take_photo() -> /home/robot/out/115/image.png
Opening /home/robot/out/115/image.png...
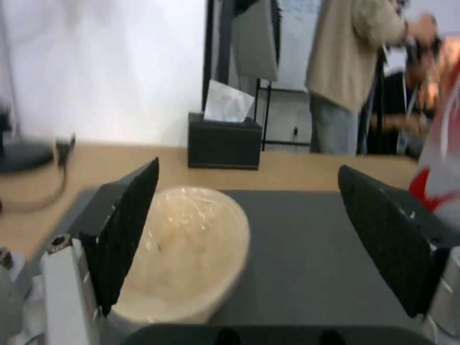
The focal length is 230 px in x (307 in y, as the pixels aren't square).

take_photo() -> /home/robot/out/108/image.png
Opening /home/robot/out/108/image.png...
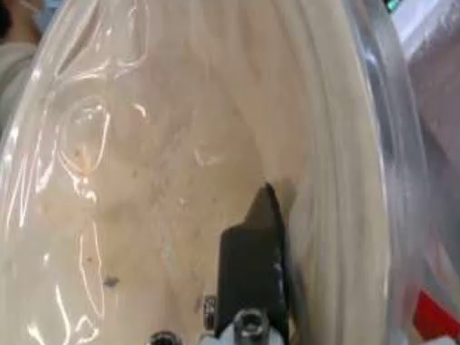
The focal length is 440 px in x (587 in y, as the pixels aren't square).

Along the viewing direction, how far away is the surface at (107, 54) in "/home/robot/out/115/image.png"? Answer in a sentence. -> The camera is 0.672 meters from the surface at (107, 54) in "/home/robot/out/115/image.png".
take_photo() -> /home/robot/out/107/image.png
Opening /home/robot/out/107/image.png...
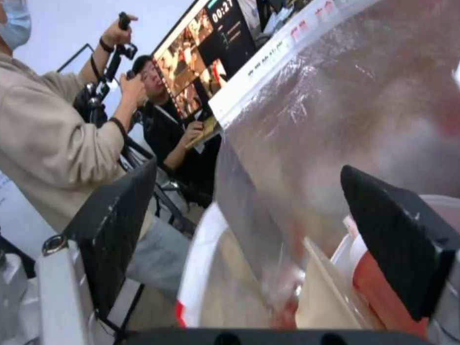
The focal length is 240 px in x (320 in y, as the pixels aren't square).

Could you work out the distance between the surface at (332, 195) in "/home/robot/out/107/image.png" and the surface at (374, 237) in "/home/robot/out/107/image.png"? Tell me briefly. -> Around 0.276 meters, point to point.
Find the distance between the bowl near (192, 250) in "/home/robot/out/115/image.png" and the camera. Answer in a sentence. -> The camera is 0.315 meters from the bowl near (192, 250) in "/home/robot/out/115/image.png".
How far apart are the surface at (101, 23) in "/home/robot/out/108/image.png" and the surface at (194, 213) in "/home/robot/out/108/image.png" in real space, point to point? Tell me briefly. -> Just about 0.075 meters.
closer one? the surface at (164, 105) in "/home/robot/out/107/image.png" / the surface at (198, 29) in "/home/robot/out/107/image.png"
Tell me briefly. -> Going with the surface at (198, 29) in "/home/robot/out/107/image.png".
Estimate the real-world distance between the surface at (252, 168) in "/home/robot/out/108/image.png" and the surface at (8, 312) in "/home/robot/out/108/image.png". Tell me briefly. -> Around 0.113 meters.
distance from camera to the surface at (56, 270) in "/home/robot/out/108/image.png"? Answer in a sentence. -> The depth is 0.191 meters.
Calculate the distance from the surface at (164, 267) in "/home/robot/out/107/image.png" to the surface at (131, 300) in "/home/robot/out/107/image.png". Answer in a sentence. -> I'd say 1.536 meters.
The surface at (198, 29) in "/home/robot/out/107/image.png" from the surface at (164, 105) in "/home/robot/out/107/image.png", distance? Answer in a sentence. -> That's roughly 0.588 meters.
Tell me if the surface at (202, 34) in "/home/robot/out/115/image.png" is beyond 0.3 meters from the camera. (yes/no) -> yes
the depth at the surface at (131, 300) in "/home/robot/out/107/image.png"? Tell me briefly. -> 2.308 meters from the camera.
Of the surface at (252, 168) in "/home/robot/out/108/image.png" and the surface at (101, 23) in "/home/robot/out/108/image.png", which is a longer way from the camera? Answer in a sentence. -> The surface at (101, 23) in "/home/robot/out/108/image.png" sits farther back.
